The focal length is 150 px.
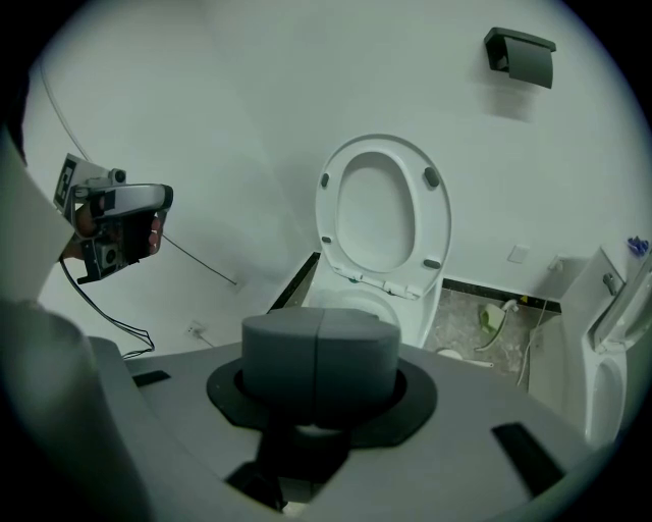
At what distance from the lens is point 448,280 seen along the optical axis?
29.33 inches

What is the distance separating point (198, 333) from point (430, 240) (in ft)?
3.361

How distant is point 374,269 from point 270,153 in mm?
881

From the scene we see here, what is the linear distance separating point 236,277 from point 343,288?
1.962ft

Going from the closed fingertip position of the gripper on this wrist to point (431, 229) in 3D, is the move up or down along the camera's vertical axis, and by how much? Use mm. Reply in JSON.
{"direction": "up", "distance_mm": 111}

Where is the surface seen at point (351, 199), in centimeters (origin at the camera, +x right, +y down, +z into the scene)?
(7.1, -16.0, 40.3)

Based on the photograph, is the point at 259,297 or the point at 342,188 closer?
the point at 342,188

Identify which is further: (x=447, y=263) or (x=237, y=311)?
(x=237, y=311)

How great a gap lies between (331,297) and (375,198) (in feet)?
1.190

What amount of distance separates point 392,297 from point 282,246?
778 mm

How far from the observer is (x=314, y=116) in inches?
20.53

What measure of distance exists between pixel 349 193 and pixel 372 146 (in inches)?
5.41

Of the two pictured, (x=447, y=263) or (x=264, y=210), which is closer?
(x=447, y=263)

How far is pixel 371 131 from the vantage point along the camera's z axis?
467 millimetres

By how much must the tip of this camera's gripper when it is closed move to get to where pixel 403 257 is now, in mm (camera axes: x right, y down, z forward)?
(212, -53, 273)

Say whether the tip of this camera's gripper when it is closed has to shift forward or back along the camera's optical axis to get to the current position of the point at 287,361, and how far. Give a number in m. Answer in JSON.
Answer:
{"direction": "back", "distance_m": 0.053}

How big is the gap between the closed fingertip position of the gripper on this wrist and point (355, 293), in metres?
0.453

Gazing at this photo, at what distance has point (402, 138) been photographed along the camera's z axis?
236mm

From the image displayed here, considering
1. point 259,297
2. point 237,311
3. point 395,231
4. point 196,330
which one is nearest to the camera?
point 395,231

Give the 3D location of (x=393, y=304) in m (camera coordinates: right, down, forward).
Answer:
(0.206, 0.143, 0.436)

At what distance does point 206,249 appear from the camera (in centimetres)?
62.8

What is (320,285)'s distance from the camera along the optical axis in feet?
1.853

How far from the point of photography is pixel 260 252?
87.7 cm

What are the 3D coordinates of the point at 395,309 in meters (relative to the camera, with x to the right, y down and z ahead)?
(0.207, 0.154, 0.422)

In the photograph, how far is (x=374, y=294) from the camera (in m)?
0.490

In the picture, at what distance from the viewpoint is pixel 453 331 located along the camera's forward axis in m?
0.609

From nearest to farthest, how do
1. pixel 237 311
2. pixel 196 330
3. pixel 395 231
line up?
pixel 395 231 < pixel 196 330 < pixel 237 311
